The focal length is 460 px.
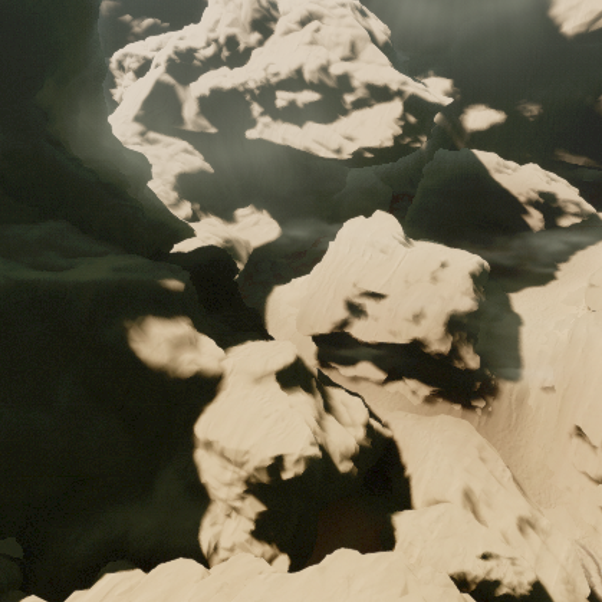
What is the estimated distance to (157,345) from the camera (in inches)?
905

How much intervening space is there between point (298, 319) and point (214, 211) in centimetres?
2255

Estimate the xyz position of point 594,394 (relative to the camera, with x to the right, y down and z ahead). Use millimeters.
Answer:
(19336, 6187, 28789)

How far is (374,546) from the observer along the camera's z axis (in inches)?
986

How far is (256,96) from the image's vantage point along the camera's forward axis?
2315 inches

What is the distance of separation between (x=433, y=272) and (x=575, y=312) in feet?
45.5

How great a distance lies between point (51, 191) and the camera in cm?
3140

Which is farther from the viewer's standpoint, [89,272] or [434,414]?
[434,414]

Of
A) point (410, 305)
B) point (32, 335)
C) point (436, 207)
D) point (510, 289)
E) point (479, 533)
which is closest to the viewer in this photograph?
point (479, 533)

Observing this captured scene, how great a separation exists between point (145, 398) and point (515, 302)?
36.4 m

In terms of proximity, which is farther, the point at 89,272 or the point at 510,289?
the point at 510,289

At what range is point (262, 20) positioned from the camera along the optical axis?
204 ft

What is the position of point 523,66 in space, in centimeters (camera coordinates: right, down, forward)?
(3609, -3708, 7809)

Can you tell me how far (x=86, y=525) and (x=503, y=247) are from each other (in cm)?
4960

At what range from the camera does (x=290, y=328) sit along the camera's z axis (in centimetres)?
4476

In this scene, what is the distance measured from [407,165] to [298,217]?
1003 inches

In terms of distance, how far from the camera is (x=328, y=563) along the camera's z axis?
15326 millimetres

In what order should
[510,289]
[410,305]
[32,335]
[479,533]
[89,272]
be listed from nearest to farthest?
[479,533] < [32,335] < [89,272] < [410,305] < [510,289]

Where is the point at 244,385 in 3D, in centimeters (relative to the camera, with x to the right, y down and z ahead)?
(-273, 427, 2250)

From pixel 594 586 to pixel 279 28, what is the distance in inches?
2520

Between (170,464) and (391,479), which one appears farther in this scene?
(391,479)

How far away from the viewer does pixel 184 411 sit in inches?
888

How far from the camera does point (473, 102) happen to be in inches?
3088
